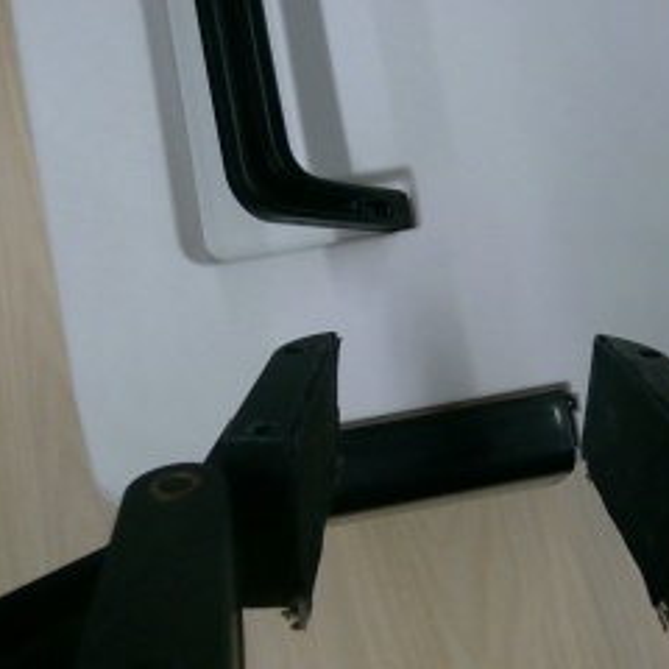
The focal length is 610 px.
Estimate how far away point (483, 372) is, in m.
0.149
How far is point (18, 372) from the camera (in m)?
0.288
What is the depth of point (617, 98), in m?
0.152
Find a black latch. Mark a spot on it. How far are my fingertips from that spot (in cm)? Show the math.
Where the fingertips would meet: pixel (450, 380), depth ≈ 11.2 cm
Black latch: pixel (447, 450), depth ≈ 14.8 cm
Forward = object depth - fingertip depth = 14.8 - 11.2 = 3.6 cm
Right of the fingertips ≈ 0.2 cm
Down from the fingertips ≈ 2.0 cm
Total distance = sqrt(forward^2 + right^2 + down^2) = sqrt(3.6^2 + 0.2^2 + 2.0^2) = 4.1 cm
